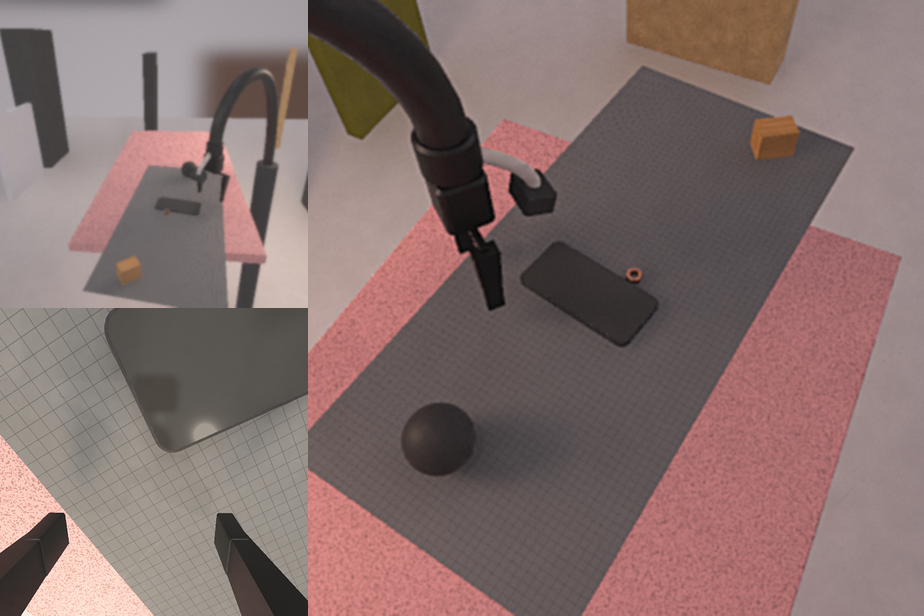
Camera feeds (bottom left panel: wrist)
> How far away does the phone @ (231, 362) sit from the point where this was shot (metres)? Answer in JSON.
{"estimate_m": 0.091}
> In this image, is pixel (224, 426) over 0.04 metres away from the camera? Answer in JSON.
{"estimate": true}
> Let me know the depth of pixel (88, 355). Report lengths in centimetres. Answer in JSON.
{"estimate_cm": 9.9}
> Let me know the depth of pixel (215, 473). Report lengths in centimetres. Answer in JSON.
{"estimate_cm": 11.7}
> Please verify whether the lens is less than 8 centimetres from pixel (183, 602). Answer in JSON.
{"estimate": false}
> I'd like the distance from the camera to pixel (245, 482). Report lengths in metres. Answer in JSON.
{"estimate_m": 0.118}
